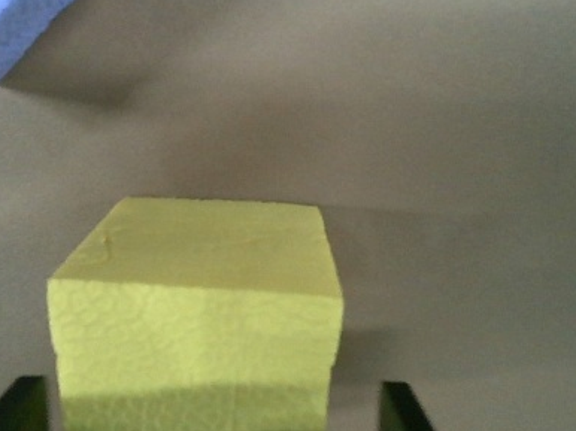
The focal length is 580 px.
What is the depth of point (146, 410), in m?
0.118
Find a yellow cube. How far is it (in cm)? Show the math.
Pixel: (197, 364)
Edge pixels: (56, 355), (331, 373)
Span in pixels = sqrt((331 - 56)^2 + (373 - 355)^2) = 276 px
Physical span ≈ 5.5 cm
Distance = focal length * physical span / span in pixels = 580 * 5.5 / 276 = 11.6 cm
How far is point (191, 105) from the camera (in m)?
0.158
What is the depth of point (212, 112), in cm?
15.8
